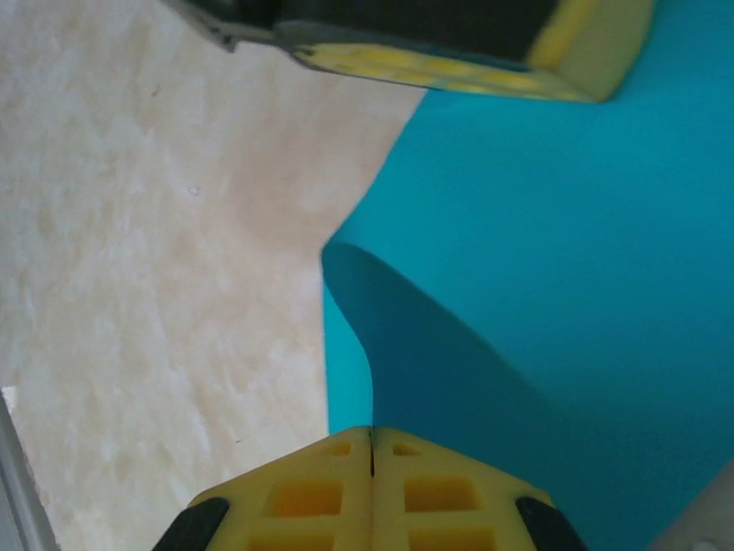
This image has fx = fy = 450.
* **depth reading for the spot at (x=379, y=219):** 12.5 centimeters
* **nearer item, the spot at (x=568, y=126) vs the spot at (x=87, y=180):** the spot at (x=568, y=126)
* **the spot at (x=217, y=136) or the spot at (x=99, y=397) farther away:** the spot at (x=99, y=397)
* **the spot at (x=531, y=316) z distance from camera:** 9.9 centimeters
